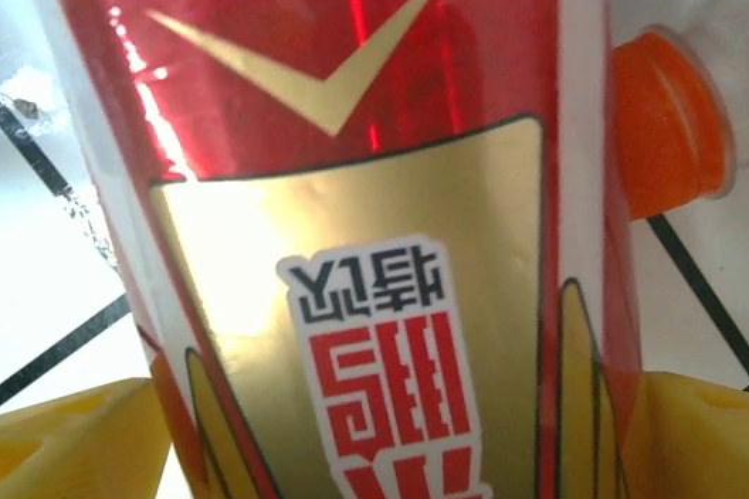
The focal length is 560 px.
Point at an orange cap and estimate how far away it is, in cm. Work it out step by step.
Position in the image: (670, 128)
Edge pixels: (651, 28), (686, 203)
Size in pixels = sqrt((686 - 651)^2 + (203 - 28)^2) = 178 px
True size ≈ 3.0 cm
Distance = focal length * true size / size in pixels = 560 * 3.0 / 178 = 9.4 cm
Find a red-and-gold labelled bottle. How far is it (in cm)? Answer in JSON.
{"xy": [356, 207], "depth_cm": 5.4}
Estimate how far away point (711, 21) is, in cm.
11.6
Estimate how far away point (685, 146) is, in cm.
8.8
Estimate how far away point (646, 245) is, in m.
0.121
